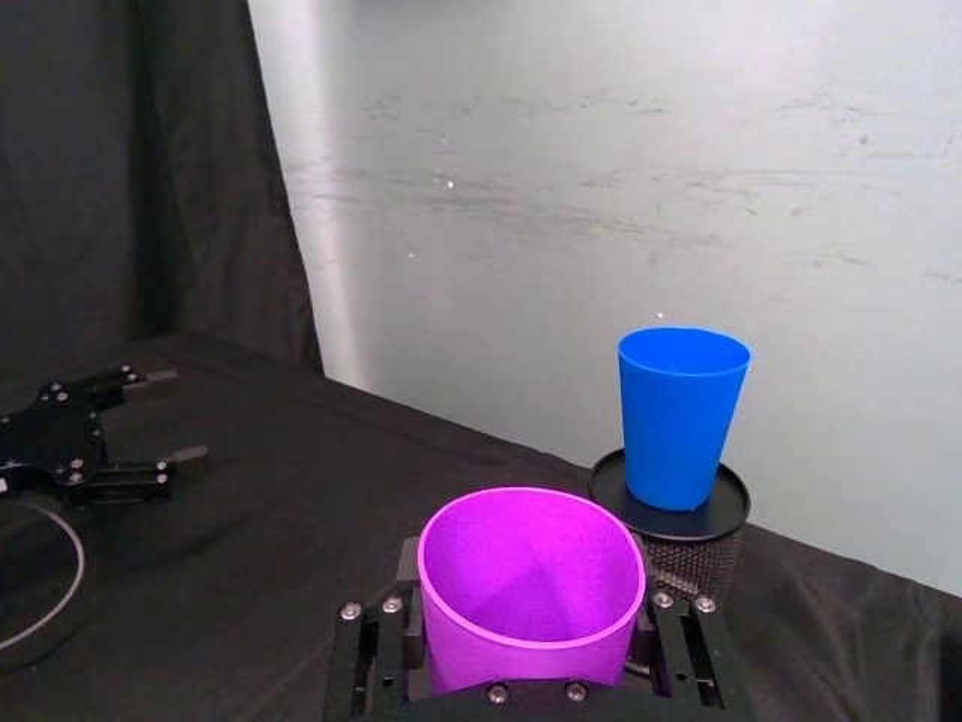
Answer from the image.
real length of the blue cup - 9.5 cm
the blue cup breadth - 5.1 cm
